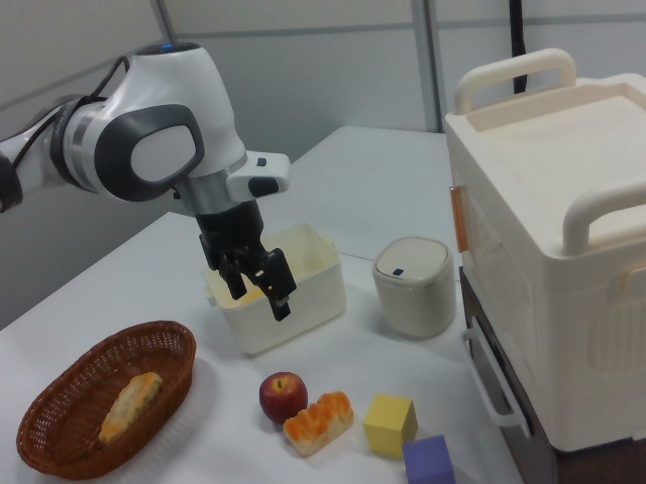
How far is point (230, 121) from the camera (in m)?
0.67
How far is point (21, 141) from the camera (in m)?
0.63
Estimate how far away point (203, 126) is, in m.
0.64
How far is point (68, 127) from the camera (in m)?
0.61
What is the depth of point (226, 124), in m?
0.66
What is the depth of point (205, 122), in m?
0.64
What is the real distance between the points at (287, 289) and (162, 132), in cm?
24.7
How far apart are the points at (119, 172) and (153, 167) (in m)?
0.03
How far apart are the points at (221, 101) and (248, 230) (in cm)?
15.4
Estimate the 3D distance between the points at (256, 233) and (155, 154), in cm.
17.8
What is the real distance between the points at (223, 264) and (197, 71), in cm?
26.0
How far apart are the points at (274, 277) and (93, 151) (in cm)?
24.8
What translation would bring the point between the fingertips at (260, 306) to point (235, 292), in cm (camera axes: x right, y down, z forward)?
-3.6, -1.6, 2.1
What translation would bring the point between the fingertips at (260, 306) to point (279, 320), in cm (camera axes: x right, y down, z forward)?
2.7, 1.3, -4.1
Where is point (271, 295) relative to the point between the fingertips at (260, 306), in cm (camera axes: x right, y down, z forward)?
1.9, -1.9, -6.7
